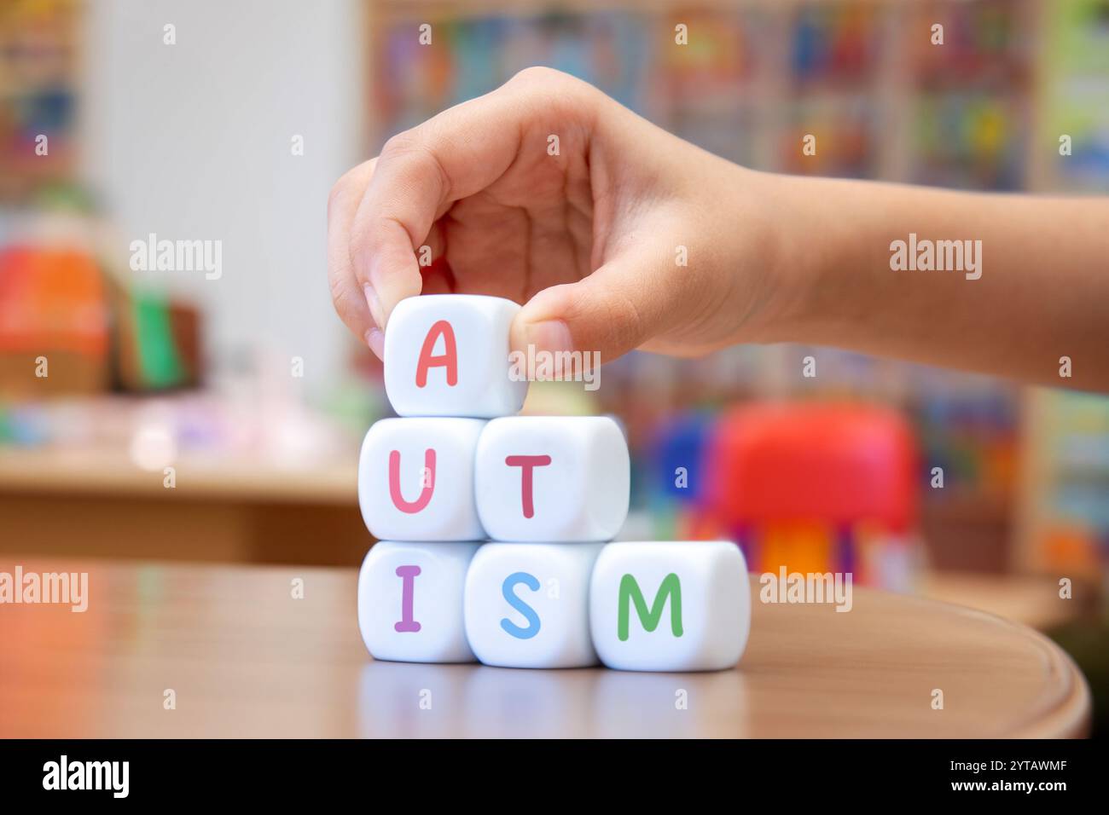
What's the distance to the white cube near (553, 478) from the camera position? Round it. Roughly 37 centimeters.
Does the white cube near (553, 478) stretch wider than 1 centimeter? Yes.
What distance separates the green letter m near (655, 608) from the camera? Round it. Roughly 37 centimeters.
